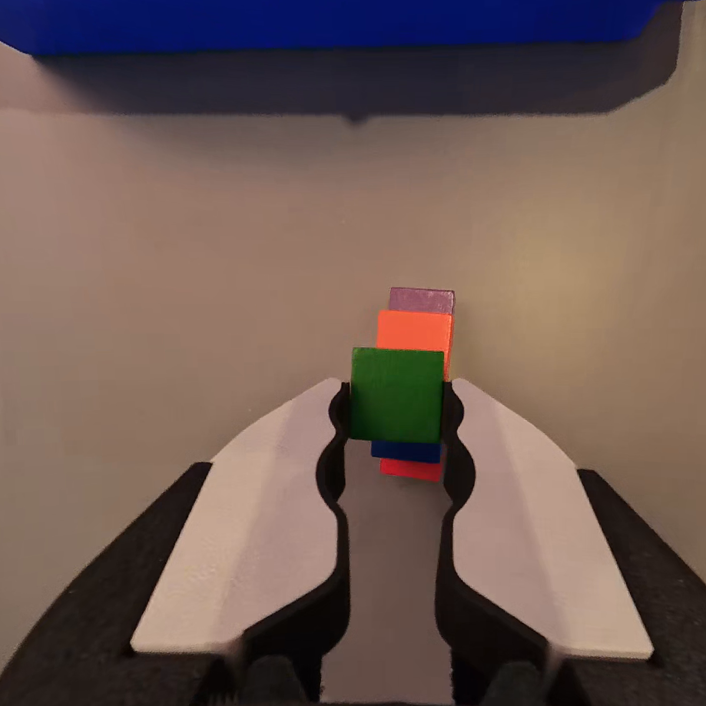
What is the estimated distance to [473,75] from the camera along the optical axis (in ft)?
0.67

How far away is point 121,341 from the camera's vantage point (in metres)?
0.25

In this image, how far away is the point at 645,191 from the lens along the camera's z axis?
18.8cm

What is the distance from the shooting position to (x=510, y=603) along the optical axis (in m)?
0.06

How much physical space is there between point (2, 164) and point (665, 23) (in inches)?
11.63

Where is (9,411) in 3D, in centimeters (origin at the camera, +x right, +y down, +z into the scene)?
(-17.4, 3.3, 26.2)

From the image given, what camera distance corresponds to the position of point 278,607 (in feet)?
0.21

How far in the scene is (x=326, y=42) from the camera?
0.21m

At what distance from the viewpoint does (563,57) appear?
0.20 metres

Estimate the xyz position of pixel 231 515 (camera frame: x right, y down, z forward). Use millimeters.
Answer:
(-20, 29, 81)

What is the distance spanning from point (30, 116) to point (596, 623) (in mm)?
303

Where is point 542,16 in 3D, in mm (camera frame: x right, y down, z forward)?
(68, -116, 177)

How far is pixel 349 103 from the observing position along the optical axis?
217 mm

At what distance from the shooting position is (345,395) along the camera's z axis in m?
0.12
